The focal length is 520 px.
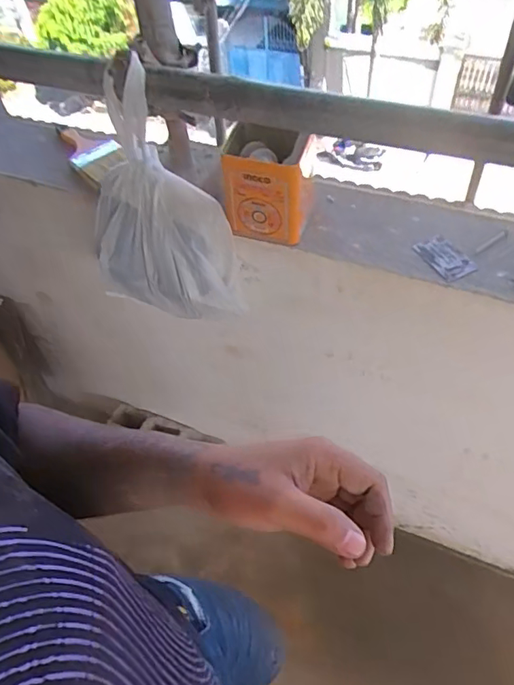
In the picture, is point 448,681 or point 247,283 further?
point 448,681

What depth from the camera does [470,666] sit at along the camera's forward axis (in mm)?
1235

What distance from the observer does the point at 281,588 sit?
4.603 feet

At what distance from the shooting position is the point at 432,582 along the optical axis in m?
1.338

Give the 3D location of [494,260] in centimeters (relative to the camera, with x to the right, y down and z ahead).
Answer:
(34.2, -11.8, 75.6)

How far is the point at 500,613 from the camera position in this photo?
1.273m

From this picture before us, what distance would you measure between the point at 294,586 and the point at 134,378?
2.338ft

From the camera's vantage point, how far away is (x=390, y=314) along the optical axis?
2.628 feet

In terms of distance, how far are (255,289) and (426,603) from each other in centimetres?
95.2

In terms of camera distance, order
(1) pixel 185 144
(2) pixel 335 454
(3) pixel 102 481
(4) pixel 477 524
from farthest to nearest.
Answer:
1. (4) pixel 477 524
2. (1) pixel 185 144
3. (3) pixel 102 481
4. (2) pixel 335 454

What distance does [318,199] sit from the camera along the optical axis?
2.774 feet

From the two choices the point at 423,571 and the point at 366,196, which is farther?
the point at 423,571

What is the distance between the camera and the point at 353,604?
4.446ft

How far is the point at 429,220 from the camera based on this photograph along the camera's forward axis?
2.656ft

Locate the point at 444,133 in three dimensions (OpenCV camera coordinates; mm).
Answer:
(200, -222, 557)

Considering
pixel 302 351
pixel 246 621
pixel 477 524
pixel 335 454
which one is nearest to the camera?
pixel 335 454

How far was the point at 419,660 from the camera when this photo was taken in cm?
126.5

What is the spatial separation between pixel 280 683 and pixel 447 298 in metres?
1.062

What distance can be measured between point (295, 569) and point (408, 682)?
364 mm

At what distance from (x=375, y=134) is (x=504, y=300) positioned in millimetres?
296

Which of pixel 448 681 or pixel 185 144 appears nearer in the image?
pixel 185 144

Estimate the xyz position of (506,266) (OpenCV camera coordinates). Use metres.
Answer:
(0.354, -0.109, 0.745)

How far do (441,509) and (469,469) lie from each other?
24.7cm
